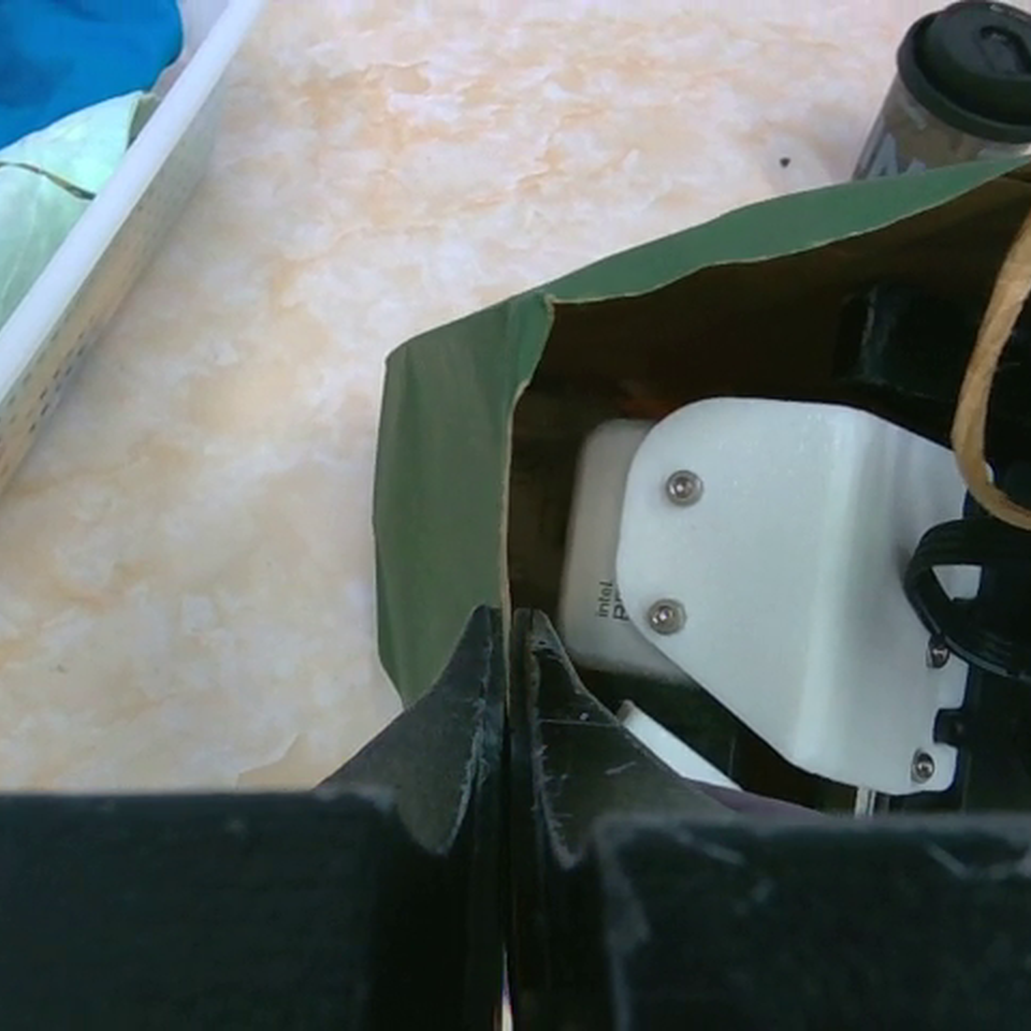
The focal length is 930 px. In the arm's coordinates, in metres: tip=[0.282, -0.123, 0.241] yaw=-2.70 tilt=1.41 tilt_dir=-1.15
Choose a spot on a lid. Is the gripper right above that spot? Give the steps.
Lid: pixel (986, 63)
Where the gripper would land: (431, 880)
Gap right in the image ≈ 0.240 m
Gap up in the image ≈ 0.351 m
Image right, in the arm's axes = (cos(yaw), sin(yaw)) = (cos(-2.70), sin(-2.70)) = (-0.904, -0.427)
Image up, in the arm's axes = (-sin(yaw), cos(yaw)) = (0.427, -0.904)
Move = gap right · image right + gap up · image up = 0.240 · (-0.904, -0.427) + 0.351 · (0.427, -0.904) = (-0.067, -0.420) m
New position = tip + move = (0.282, -0.123) + (-0.067, -0.420) = (0.215, -0.543) m
Distance to move = √((-0.067)² + (-0.420)²) = 0.425 m
Lined up (within 0.02 m)? 0.425 ≥ 0.02, so no
